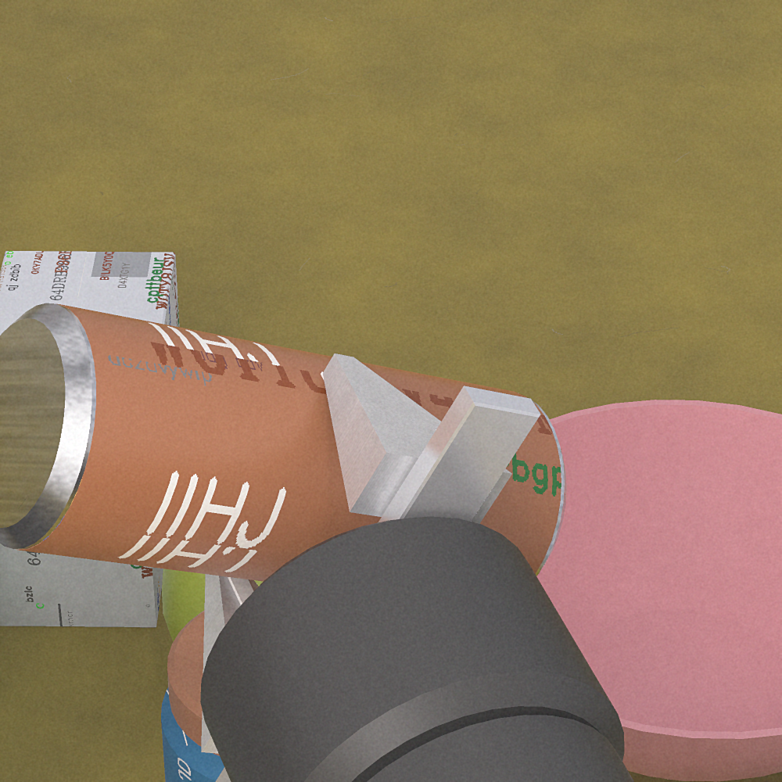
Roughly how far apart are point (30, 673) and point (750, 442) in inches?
10.27

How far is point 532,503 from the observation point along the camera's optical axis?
22.85 inches

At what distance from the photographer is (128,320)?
539mm

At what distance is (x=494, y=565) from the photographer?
1.659 feet

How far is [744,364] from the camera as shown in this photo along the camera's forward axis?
998 millimetres

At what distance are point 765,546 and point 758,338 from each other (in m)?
0.16

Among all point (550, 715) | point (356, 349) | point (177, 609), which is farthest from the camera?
point (356, 349)

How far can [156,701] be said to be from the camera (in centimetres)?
83.7

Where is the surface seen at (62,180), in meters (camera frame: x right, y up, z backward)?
(-0.146, 0.093, -1.113)

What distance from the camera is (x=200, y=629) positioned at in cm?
70.4

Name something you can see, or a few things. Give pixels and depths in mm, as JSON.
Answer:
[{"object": "can", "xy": [202, 448], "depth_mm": 529}]

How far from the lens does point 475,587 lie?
49.6 cm

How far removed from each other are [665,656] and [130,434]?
0.37 m

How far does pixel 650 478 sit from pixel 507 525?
313mm

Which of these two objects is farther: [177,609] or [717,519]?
[717,519]

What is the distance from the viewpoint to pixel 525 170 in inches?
44.10

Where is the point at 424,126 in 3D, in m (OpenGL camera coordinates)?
(0.015, 0.121, -1.153)

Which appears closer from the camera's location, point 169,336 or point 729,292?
point 169,336
